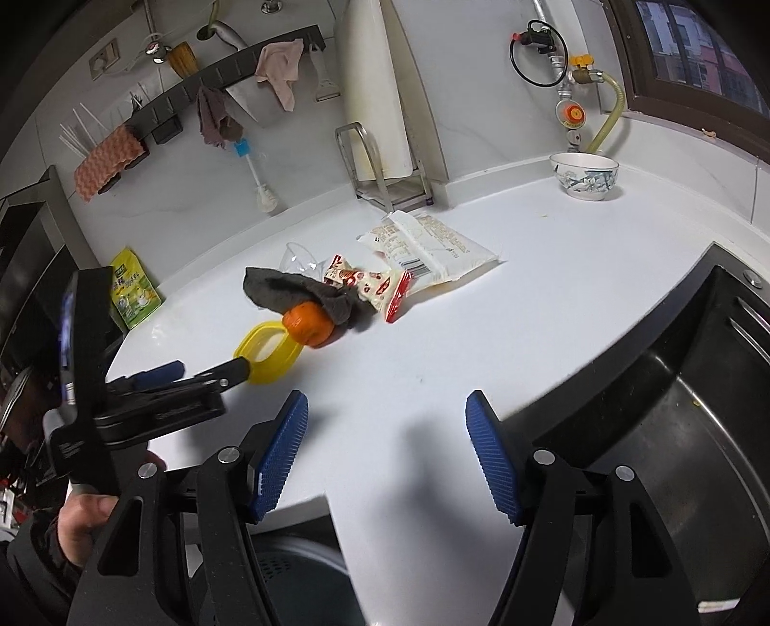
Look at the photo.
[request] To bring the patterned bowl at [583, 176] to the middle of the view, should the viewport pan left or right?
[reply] right
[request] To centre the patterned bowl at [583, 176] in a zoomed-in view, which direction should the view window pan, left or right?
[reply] right
